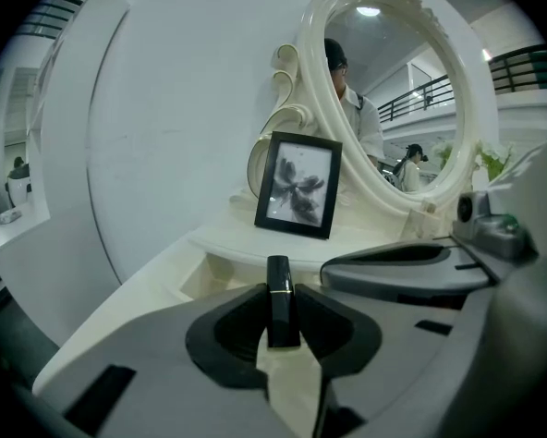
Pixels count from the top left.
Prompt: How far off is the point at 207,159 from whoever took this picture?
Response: It's about 29.1cm away.

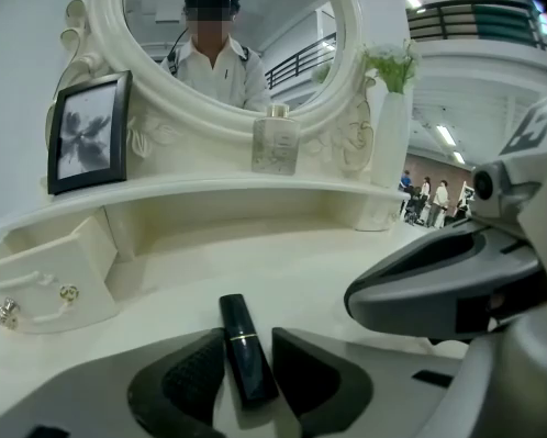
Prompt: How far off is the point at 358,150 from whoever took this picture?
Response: It's about 38.6cm away.

